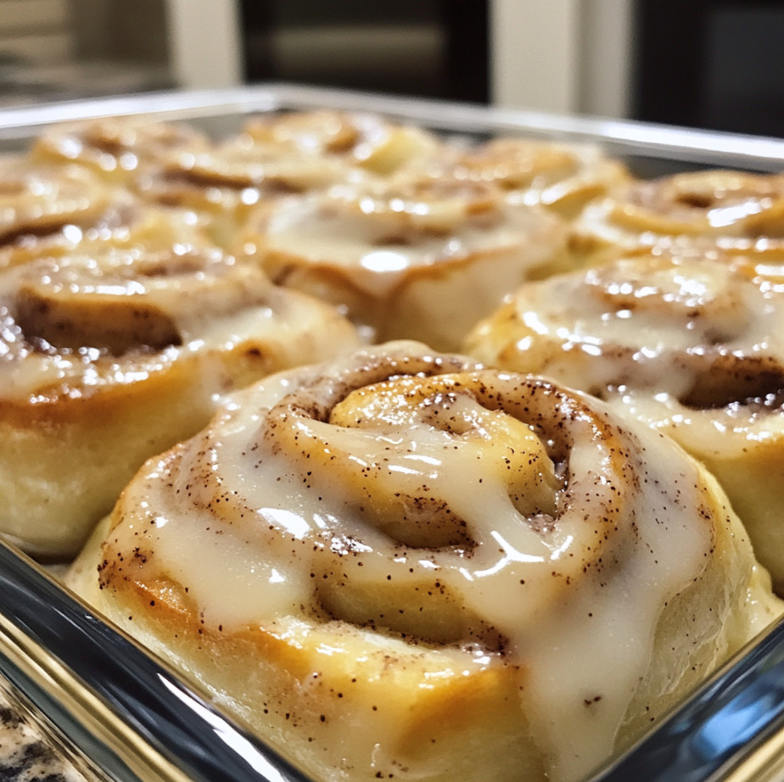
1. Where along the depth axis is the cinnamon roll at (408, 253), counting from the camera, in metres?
0.381 metres.
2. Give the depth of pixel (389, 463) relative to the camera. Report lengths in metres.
0.265 metres.
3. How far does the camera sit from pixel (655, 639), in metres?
0.256 metres.
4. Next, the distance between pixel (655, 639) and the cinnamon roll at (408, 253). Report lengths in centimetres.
15.3 centimetres.
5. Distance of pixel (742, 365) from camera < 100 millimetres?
No.
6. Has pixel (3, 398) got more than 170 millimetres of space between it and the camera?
Yes.
